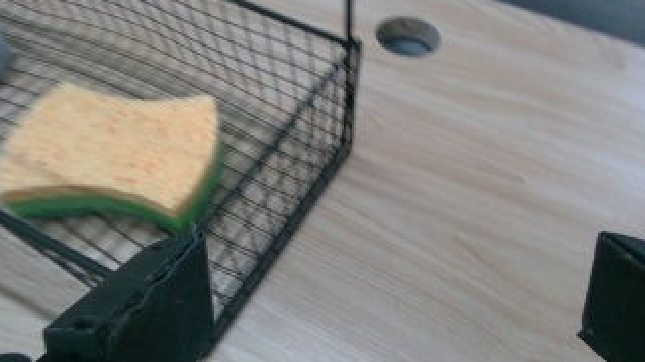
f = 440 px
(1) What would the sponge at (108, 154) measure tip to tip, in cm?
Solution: 10.2 cm.
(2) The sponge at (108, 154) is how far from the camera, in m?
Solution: About 0.214 m from the camera.
